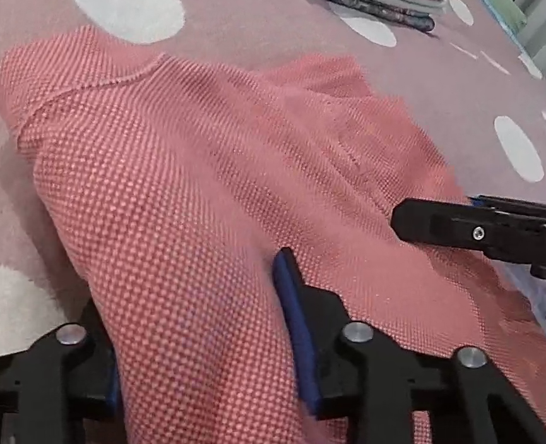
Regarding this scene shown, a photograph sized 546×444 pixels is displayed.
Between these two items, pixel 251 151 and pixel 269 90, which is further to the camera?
pixel 269 90

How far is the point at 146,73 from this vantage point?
109 millimetres

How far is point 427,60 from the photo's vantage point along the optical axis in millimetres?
309

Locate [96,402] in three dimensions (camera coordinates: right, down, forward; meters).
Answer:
(-0.033, 0.037, 0.065)

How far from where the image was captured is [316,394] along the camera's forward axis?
2.79 inches

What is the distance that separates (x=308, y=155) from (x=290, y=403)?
9.8 centimetres

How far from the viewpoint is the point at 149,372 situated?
71 mm

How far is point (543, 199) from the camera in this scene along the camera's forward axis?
281 millimetres

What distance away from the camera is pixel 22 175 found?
0.337 ft

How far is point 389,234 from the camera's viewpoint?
0.158 m

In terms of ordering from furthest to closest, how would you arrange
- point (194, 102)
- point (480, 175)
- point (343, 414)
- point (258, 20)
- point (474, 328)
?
1. point (480, 175)
2. point (258, 20)
3. point (474, 328)
4. point (194, 102)
5. point (343, 414)

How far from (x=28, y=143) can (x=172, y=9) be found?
139mm

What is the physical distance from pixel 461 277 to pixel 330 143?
0.086 metres

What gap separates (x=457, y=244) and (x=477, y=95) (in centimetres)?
24.5

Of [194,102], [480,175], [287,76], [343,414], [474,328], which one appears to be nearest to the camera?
[343,414]

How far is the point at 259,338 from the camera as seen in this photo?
0.081 meters

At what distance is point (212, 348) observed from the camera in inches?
3.01

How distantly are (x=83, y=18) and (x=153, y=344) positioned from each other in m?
0.155

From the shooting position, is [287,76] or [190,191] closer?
[190,191]

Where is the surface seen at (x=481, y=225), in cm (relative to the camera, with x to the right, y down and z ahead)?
(8.5, 0.4, 14.1)

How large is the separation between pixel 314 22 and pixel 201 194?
207 mm

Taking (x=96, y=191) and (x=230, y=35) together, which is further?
(x=230, y=35)

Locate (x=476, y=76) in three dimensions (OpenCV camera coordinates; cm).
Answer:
(22.5, -14.3, 35.3)
